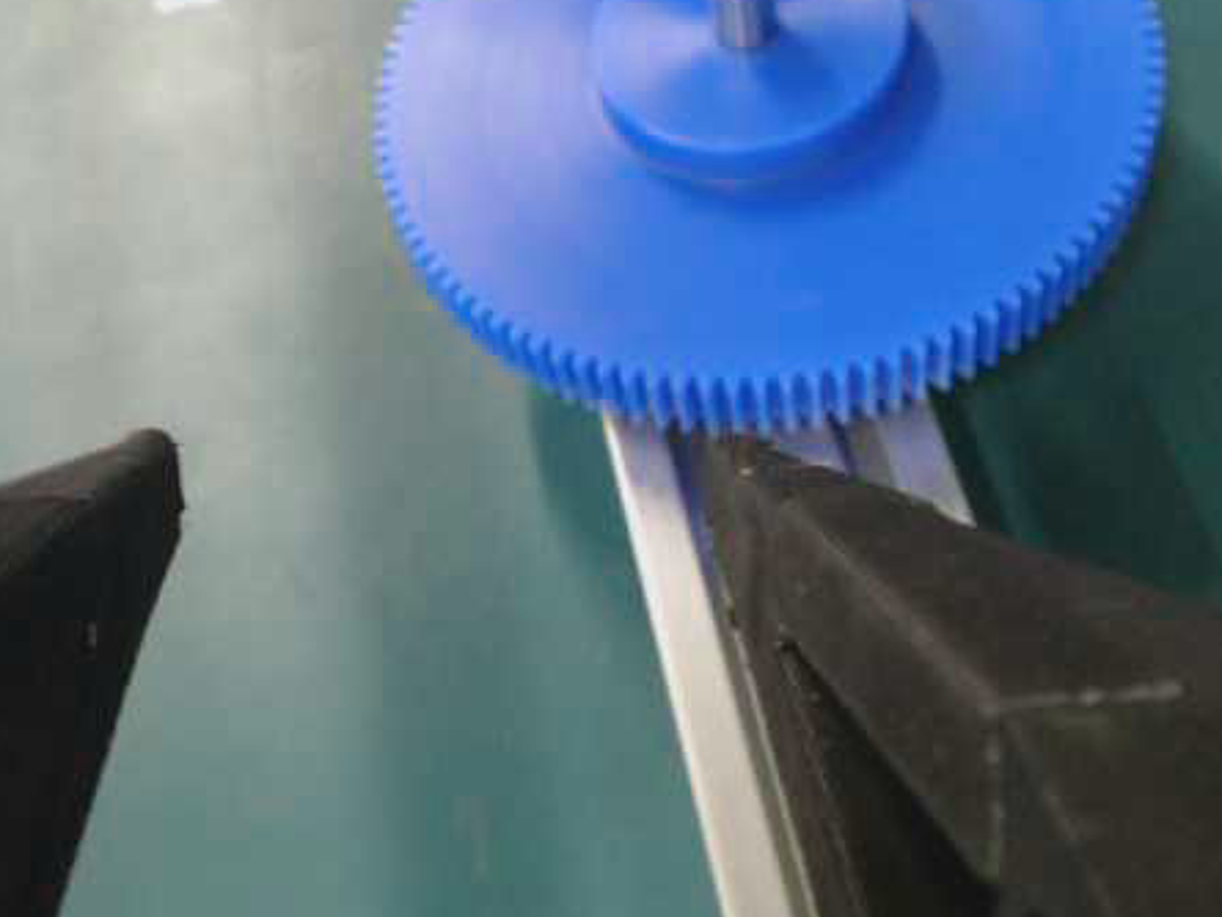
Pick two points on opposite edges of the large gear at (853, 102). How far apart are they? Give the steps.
Real span ≈ 14.7 cm
Endpoints: (385, 187), (1163, 46)
Span in pixels = √((1163 − 385)² + (187 − 46)²) = 791 px
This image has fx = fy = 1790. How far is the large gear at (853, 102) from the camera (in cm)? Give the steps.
Distance from the camera = focal length × real span ÷ span in pixels = 1790 × 14.7 ÷ 791 = 33.3 cm
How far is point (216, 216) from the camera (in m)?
0.43
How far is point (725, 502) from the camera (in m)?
0.15
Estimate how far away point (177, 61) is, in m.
0.46
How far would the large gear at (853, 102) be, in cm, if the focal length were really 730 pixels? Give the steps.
Distance from the camera = focal length × real span ÷ span in pixels = 730 × 14.7 ÷ 791 = 13.6 cm
